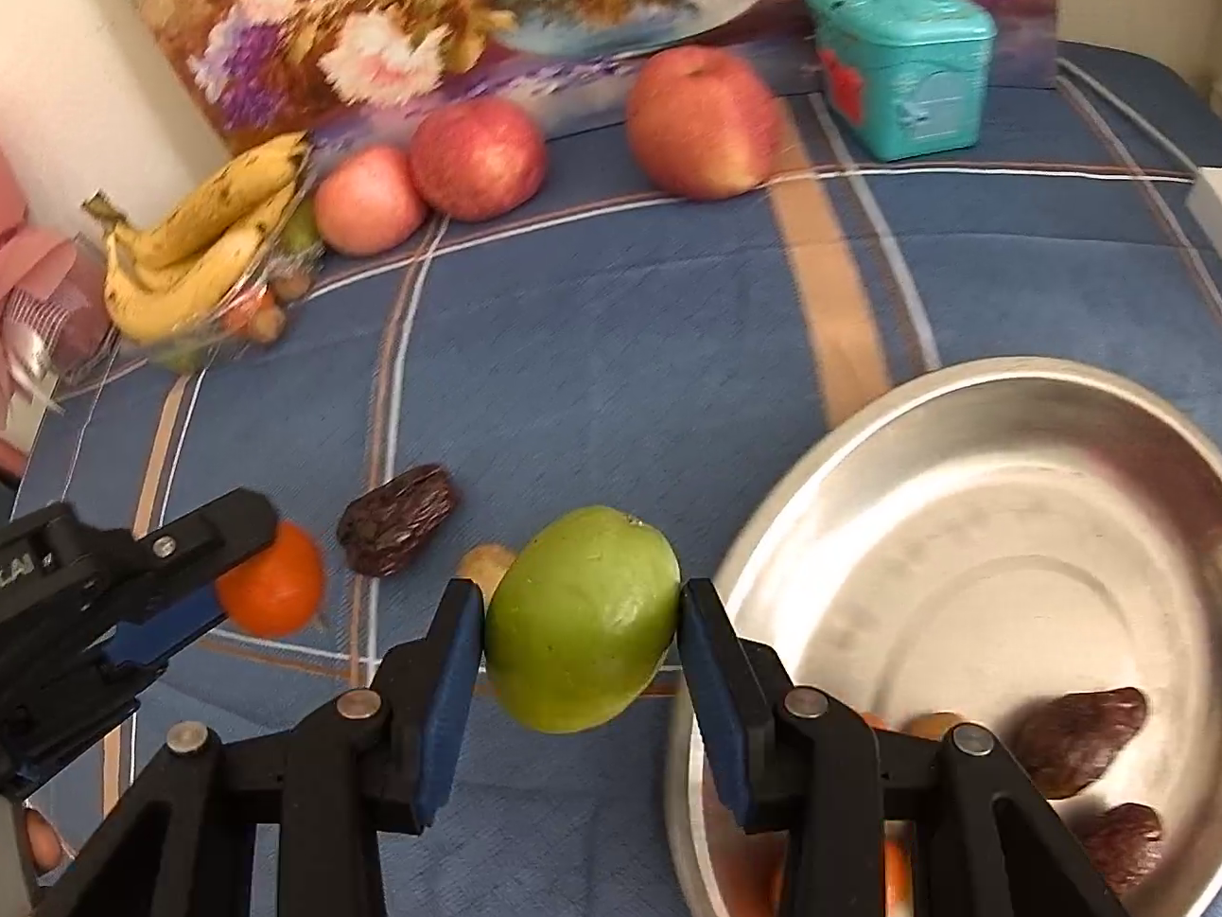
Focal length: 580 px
- Which side of the image centre has room free of the steel bowl near (1003, 459), left or right?
- left
- To tow the steel bowl near (1003, 459) toward the nearer side edge of the picture, do you pull it left?
- no
